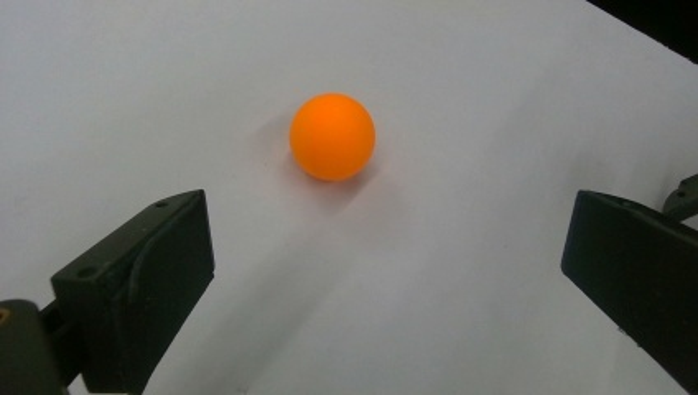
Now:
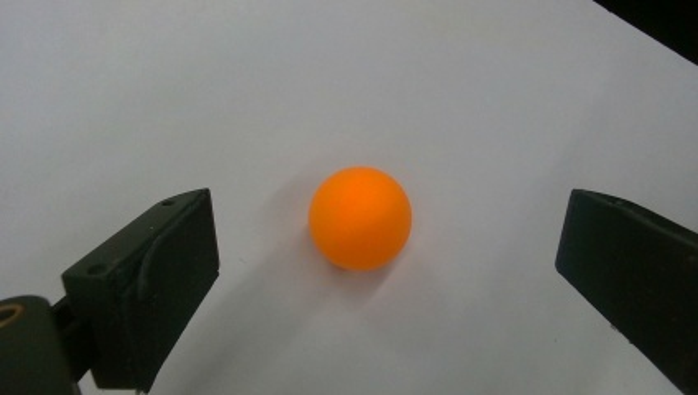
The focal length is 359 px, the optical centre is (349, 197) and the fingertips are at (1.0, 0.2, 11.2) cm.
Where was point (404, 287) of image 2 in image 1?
[373, 201]
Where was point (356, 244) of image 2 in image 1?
[328, 153]
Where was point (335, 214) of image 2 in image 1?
[309, 130]
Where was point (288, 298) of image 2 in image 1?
[274, 207]
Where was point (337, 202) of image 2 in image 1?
[312, 123]
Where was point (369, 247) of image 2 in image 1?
[339, 156]
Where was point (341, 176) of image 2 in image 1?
[315, 101]
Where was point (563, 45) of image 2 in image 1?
[523, 17]
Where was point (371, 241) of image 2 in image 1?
[340, 150]
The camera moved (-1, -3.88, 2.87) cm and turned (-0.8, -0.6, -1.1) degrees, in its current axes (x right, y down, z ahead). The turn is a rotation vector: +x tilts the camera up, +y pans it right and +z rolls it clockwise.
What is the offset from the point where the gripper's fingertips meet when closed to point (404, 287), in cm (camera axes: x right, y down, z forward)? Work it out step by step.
Match in image 1: (373, 201)
Lens distortion: small
With the camera's turn undone = (373, 201) rotated by (0.8, 0.6, 1.1) degrees = (377, 196)
Disparity in y = 196 - 287 = -91 px
Pixels from centre = 196 - 197 = -1 px
Depth = (focal length · move down - pixels from centre · move ahead) / disparity = (359 · (-3.88) - (-1) · 2.87) / (-91) = (-1392.92 - (-2.87)) / (-91) = -1390.05 / (-91) = 15.3 cm
Right of the camera = (x - centre x) · depth / focal length = (404 - 349) · 15.3 / 359 = 2.3 cm
Down from the camera = (y - centre y) · depth / focal length = (287 - 197) · 15.3 / 359 = 3.8 cm
Offset = (right, down, depth) - fingertips = (2.3, 3.8, 15.3) - (1.0, 0.2, 11.2) = (1.3, 3.6, 4.1) cm
Would the fingertips close on that exact spot? no
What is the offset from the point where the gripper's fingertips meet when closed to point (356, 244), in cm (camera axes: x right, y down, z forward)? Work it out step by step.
Match in image 1: (328, 153)
Lens distortion: small
With the camera's turn undone = (328, 153) rotated by (0.8, 0.6, 1.1) degrees = (333, 148)
Disparity in y = 148 - 244 = -96 px
Pixels from centre = 148 - 197 = -49 px
Depth = (focal length · move down - pixels from centre · move ahead) / disparity = (359 · (-3.88) - (-49) · 2.87) / (-96) = (-1392.92 - (-140.63)) / (-96) = -1252.29 / (-96) = 13.0 cm
Right of the camera = (x - centre x) · depth / focal length = (356 - 349) · 13.0 / 359 = 0.3 cm
Down from the camera = (y - centre y) · depth / focal length = (244 - 197) · 13.0 / 359 = 1.7 cm
Offset = (right, down, depth) - fingertips = (0.3, 1.7, 13.0) - (1.0, 0.2, 11.2) = (-0.7, 1.5, 1.8) cm
Would the fingertips close on that exact spot? no
